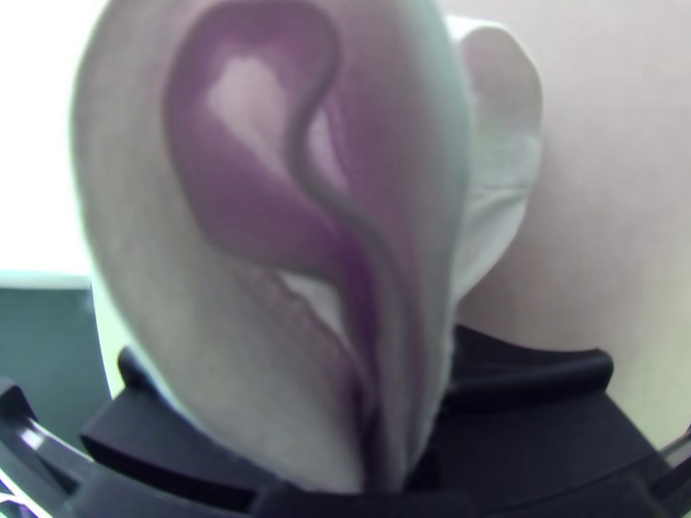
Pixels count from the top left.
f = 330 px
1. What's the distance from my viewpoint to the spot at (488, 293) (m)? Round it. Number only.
0.10
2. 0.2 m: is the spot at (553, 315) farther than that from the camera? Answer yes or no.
no
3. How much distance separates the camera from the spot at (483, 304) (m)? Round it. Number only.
0.10
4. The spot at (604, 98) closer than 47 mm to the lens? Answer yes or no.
no
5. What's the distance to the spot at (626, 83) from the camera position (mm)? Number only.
68
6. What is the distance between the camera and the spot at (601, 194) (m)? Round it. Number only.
0.08
